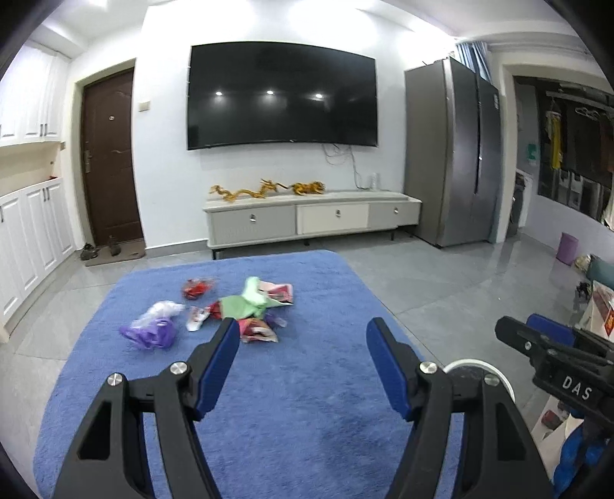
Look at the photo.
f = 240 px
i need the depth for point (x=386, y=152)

194.1 cm

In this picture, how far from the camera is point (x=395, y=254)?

173.0 cm

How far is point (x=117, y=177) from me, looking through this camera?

175.8 cm

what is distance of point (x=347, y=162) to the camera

187.7 cm

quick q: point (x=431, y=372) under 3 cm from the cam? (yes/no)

no

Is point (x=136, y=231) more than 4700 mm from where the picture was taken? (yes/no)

no

